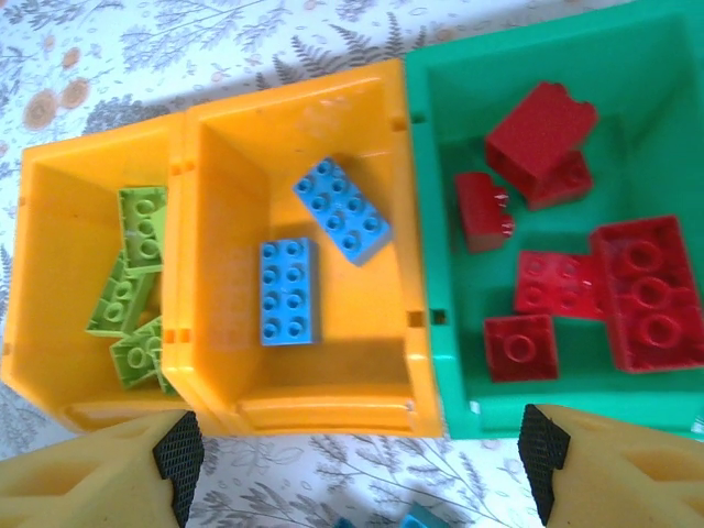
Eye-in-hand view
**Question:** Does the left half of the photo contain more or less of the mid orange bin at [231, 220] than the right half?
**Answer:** More.

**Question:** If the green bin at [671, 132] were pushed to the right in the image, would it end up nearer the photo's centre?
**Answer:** No.

